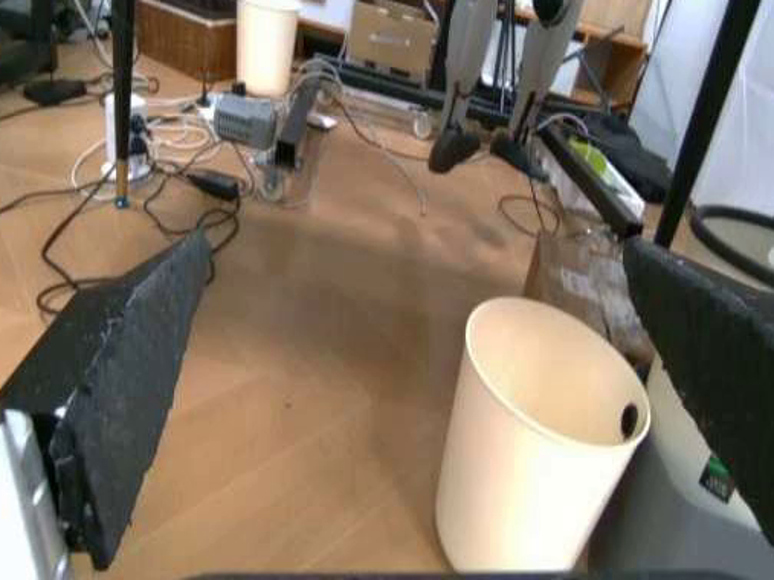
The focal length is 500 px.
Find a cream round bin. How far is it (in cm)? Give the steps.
Location: (545, 444)
Edges: (448, 426), (627, 459)
Size in the image = √((627 − 448)² + (459 − 426)²) = 182 px
Physical size ≈ 20.2 cm
Distance from the camera = focal length × physical size / size in the image = 500 × 20.2 / 182 = 55.5 cm
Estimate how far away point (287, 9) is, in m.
1.819
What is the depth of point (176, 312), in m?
0.106
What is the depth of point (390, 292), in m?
1.145
